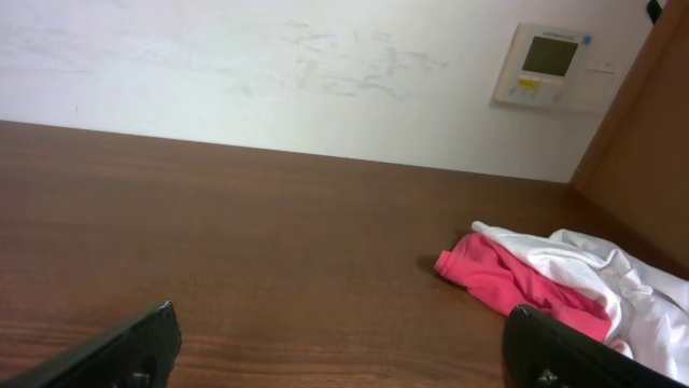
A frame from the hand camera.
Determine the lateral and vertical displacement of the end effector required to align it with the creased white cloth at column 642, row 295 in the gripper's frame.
295 millimeters right; 162 millimeters down

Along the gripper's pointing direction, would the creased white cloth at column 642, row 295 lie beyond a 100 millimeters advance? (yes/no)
yes

